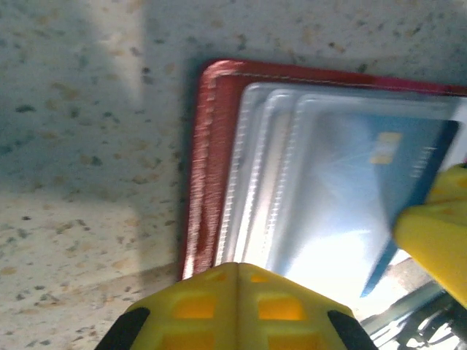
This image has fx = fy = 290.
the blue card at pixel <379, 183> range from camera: 10.7 centimeters
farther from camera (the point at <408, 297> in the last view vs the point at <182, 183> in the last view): the point at <408, 297> in the last view
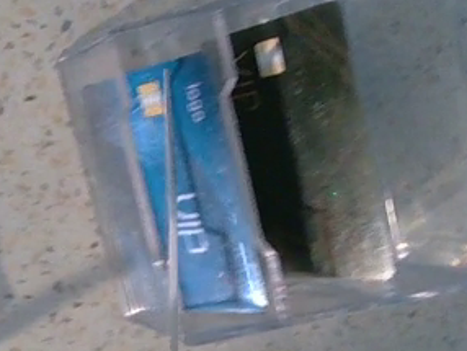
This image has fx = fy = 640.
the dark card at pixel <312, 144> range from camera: 20.0 centimeters
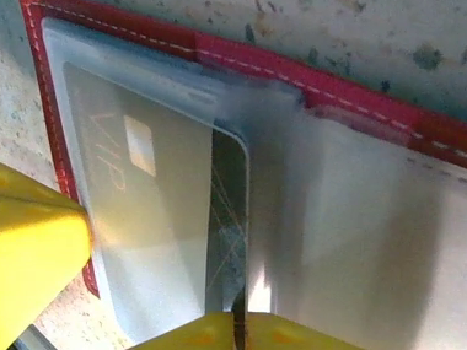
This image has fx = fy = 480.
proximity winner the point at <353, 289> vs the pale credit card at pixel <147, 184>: the point at <353, 289>
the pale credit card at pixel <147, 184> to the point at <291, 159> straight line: 3.8 centimeters
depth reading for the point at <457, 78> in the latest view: 6.2 centimeters
